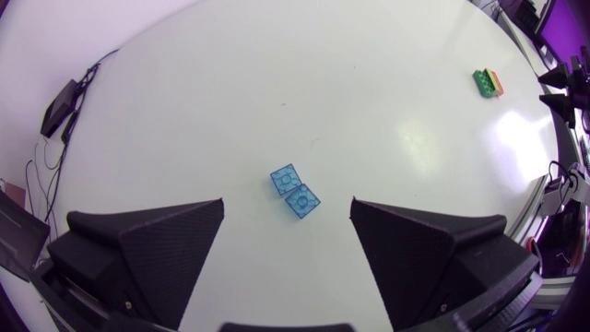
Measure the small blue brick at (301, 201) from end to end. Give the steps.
Real size ≈ 3.0 cm
Opposite edges: (293, 209), (312, 192)
Apparent size = √((312 − 293)² + (209 − 192)²) = 25 px
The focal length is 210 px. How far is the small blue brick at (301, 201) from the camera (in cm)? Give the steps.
Depth = focal length × real size / apparent size = 210 × 3.0 / 25 = 25.2 cm
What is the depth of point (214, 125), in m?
0.32
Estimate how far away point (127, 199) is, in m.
0.29
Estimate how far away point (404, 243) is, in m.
0.06
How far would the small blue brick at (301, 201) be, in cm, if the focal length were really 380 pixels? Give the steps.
Depth = focal length × real size / apparent size = 380 × 3.0 / 25 = 45.6 cm
